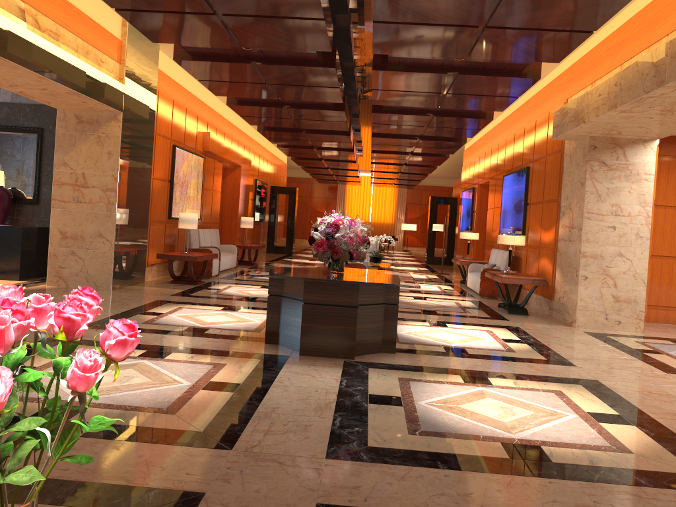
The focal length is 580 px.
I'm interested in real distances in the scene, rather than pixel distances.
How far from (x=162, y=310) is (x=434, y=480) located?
5294mm

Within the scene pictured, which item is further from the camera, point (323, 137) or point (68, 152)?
point (323, 137)

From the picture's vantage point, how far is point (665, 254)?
9.33 m

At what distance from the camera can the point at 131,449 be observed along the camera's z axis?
10.1ft

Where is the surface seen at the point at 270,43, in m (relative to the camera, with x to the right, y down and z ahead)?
(-0.78, -2.16, 6.75)

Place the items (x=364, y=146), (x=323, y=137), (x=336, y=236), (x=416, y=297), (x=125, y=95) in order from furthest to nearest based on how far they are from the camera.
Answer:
(x=364, y=146), (x=323, y=137), (x=416, y=297), (x=125, y=95), (x=336, y=236)

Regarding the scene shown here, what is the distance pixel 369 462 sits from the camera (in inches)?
122

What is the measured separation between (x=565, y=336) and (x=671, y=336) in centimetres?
180

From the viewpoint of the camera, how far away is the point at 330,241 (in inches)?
231

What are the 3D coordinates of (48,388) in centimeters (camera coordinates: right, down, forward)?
(-46, 25, 93)

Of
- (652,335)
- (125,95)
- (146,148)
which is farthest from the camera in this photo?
(146,148)

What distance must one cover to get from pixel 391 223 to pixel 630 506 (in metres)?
30.2

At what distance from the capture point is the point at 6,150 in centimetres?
1014

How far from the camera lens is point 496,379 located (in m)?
5.07

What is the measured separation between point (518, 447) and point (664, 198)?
24.2 feet

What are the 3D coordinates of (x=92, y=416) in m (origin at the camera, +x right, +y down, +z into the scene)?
(-1.48, 1.12, 3.52)

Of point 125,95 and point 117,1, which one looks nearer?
point 117,1

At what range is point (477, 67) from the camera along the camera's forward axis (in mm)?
7520

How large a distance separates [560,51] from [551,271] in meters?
4.16

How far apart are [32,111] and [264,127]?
4.95 meters

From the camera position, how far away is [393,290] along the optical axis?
5.82 m

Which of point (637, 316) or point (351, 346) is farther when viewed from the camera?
point (637, 316)

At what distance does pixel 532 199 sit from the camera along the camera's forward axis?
35.5 feet
